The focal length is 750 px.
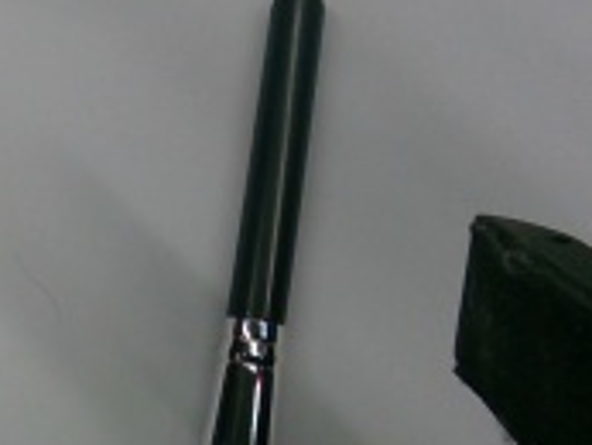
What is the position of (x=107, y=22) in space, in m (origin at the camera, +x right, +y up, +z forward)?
(-0.044, 0.047, 0.168)

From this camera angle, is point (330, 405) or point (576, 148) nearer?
point (330, 405)

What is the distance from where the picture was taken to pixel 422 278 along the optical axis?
168 mm

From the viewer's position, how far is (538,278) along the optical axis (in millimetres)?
89

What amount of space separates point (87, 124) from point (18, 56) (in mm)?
23

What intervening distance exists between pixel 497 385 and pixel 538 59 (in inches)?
4.21

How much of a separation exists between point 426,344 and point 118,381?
65 millimetres

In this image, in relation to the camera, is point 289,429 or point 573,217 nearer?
point 289,429

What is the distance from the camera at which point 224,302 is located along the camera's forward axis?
0.159 m

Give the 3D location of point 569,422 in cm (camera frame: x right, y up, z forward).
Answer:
(2.8, -2.1, 8.6)

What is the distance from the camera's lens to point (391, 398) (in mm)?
161

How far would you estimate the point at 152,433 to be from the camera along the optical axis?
5.95 inches

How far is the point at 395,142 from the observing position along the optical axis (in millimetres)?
174

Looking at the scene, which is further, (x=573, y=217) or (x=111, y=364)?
(x=573, y=217)

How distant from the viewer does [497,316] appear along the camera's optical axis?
0.097m

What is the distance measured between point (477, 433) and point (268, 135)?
0.245ft

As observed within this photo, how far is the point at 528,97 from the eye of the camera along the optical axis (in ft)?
0.595

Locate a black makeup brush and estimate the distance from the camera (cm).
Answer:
(272, 200), 15.5 cm
